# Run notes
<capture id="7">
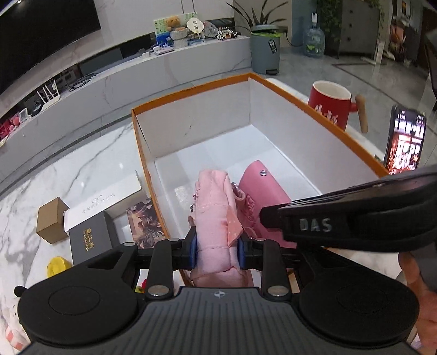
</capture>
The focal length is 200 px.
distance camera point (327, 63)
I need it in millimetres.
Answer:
1676
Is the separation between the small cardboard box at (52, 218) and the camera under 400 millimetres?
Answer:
yes
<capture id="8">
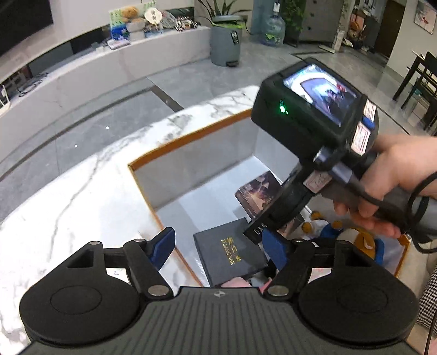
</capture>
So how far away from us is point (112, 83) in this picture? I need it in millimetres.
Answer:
1184
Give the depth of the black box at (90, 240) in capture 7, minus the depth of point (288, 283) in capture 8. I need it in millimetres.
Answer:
140
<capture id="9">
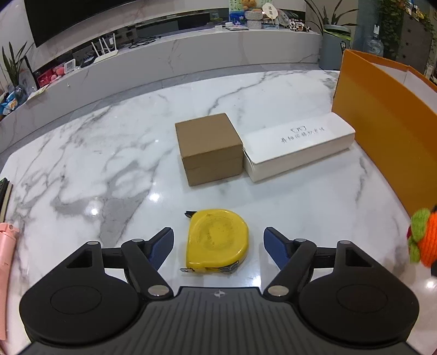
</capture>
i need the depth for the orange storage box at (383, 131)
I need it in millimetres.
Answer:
179
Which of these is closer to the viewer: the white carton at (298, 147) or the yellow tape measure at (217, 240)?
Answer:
yellow tape measure
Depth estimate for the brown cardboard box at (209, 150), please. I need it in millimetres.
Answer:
173
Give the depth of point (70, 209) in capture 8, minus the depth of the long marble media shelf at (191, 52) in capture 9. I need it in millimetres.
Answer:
-918
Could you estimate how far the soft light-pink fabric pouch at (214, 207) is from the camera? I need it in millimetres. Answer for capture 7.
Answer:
125
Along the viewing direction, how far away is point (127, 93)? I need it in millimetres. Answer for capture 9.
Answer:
1260
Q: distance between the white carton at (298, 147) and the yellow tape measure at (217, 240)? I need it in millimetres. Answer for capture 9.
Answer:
119
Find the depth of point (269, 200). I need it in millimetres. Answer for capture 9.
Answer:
186
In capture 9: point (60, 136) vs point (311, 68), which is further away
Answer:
point (311, 68)
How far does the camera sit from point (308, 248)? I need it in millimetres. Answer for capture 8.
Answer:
86
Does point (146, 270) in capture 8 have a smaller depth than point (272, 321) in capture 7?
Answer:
no
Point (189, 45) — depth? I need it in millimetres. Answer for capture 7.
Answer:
1331
